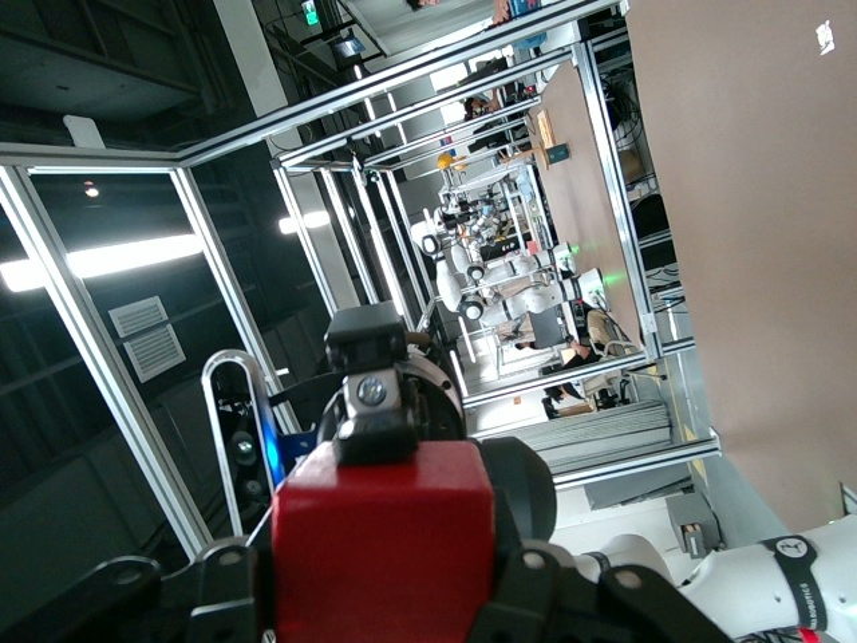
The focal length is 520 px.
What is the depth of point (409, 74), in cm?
133.2
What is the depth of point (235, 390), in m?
0.255
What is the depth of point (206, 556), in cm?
11.6
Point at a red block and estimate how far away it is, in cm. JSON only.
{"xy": [384, 548], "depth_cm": 11.5}
